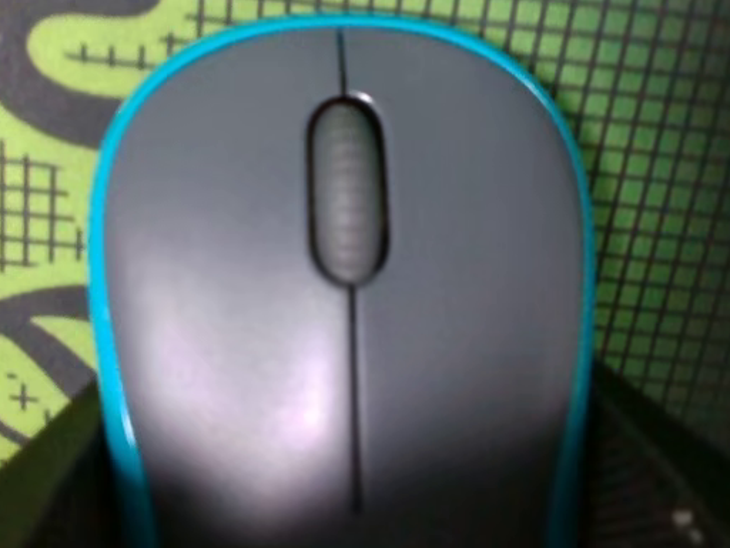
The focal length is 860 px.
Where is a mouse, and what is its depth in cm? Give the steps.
Position in the image: (342, 264)
Edges: (89, 283), (593, 283)
Apparent span = 593 − 89 = 504 px
Real span ≈ 5.8 cm
Depth = focal length × real span ÷ apparent span = 860 × 5.8 ÷ 504 = 9.9 cm
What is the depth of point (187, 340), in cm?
9.2
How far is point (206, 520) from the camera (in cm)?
9.2
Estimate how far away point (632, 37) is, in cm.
12.0
